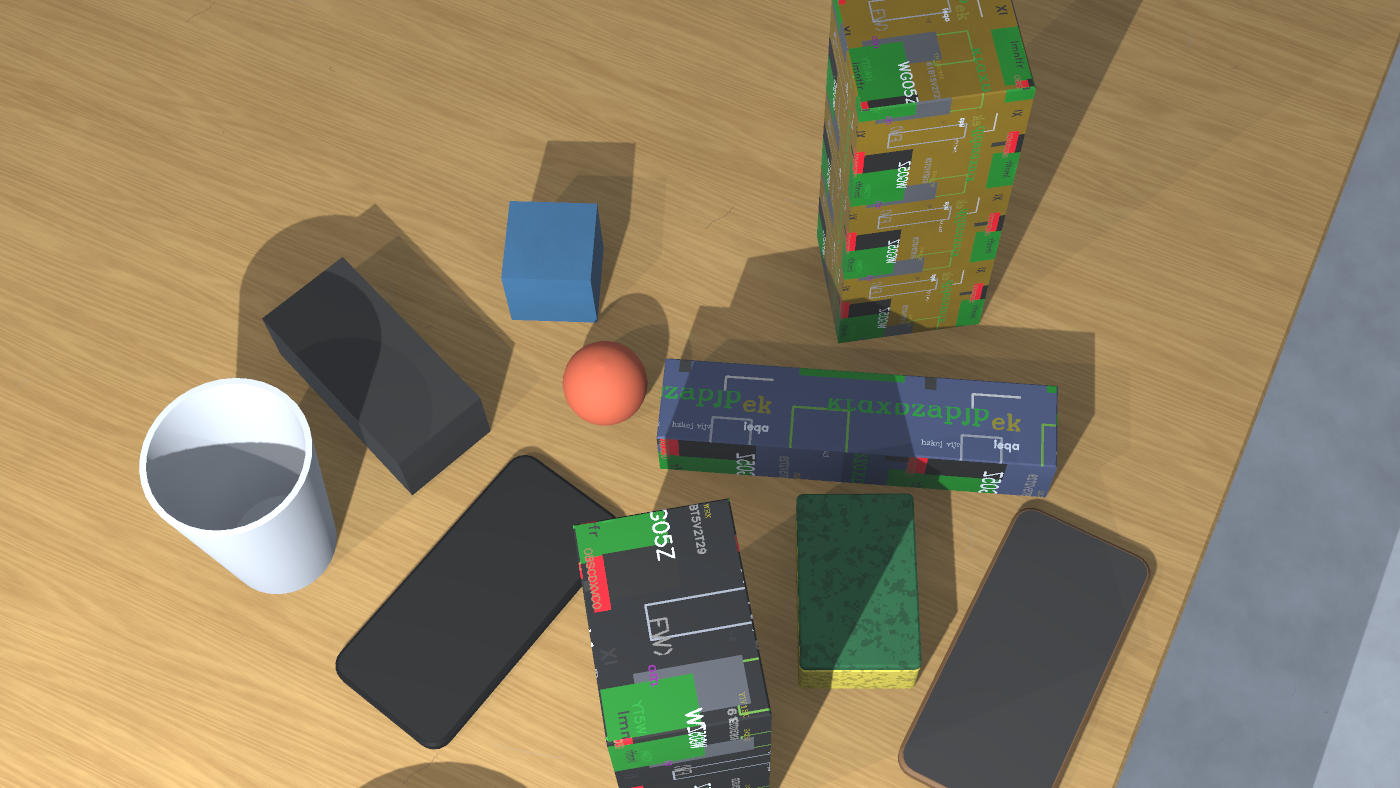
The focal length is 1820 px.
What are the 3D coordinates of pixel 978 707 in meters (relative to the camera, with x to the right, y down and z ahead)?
(0.131, 0.148, 0.857)

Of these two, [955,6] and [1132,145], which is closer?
[955,6]

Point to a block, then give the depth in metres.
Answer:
[378, 375], 0.905 metres

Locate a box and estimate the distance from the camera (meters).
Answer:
[675,649], 0.715 meters

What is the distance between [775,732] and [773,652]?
39 mm

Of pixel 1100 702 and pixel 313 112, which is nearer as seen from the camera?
pixel 1100 702

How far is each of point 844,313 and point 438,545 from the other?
0.234m

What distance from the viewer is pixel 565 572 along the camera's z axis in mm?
891

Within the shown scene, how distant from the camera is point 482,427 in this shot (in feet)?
3.031

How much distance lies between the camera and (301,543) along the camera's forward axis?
849 millimetres

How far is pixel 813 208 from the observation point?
986 millimetres

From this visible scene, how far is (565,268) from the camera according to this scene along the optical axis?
92.2 cm

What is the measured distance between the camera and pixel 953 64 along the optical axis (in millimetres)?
767

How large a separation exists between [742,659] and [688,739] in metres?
0.038

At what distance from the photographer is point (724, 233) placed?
0.981 meters

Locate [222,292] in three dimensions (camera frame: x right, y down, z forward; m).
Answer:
(-0.255, -0.054, 0.973)

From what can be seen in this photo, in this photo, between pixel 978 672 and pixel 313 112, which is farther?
pixel 313 112

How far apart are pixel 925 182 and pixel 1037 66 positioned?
0.241 m

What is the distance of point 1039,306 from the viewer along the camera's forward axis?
957 mm
